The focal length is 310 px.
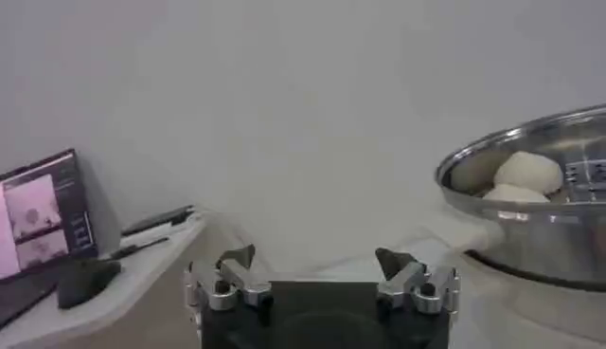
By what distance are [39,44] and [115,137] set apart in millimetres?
245

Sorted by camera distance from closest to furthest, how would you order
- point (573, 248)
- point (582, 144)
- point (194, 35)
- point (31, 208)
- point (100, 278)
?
point (573, 248), point (582, 144), point (100, 278), point (194, 35), point (31, 208)

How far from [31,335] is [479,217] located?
0.556 meters

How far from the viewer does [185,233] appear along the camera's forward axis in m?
0.622

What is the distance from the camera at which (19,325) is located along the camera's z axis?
1.479 feet

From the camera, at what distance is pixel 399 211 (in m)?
0.680

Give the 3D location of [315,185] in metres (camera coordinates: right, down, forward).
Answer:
(0.033, 0.023, 0.687)

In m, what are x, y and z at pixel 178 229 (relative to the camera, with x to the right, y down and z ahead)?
(-0.250, 0.112, 0.637)

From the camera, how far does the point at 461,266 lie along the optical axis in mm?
345

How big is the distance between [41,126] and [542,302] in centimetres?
94.7

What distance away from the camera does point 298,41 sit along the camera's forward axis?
0.616 metres

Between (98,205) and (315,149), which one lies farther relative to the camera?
(98,205)

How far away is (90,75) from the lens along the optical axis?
67.6 cm

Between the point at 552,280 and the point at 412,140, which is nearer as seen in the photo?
the point at 552,280

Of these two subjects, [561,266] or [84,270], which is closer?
[561,266]

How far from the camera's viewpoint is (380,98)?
24.65 inches

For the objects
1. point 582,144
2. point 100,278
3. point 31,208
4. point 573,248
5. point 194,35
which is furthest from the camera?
point 31,208

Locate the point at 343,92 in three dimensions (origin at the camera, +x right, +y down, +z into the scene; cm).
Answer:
(8.6, -16.7, 63.2)

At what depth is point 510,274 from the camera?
286 mm

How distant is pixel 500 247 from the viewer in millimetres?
283

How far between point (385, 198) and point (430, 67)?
27.7 cm

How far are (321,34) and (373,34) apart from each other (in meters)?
0.100

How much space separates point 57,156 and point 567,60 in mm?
1064
